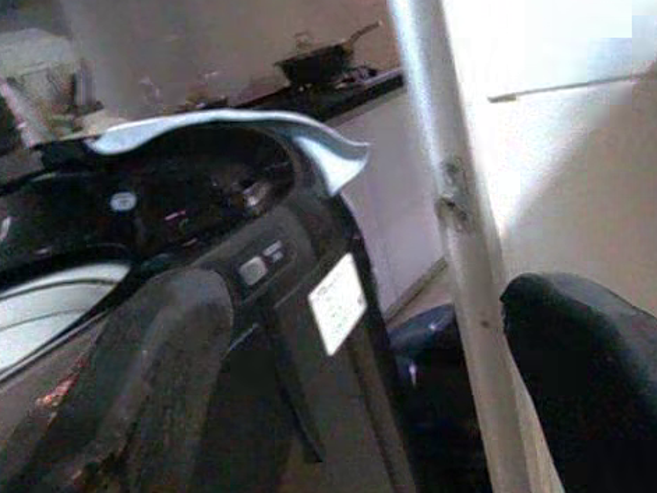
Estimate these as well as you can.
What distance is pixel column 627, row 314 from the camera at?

7.5 centimetres from the camera.

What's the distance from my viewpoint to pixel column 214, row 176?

Roughly 45.2 centimetres.

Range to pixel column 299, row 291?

38.0 centimetres or so.

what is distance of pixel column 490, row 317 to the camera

The depth is 49.4 centimetres.

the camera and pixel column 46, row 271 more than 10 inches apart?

Yes.

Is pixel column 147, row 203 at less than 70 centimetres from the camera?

Yes.

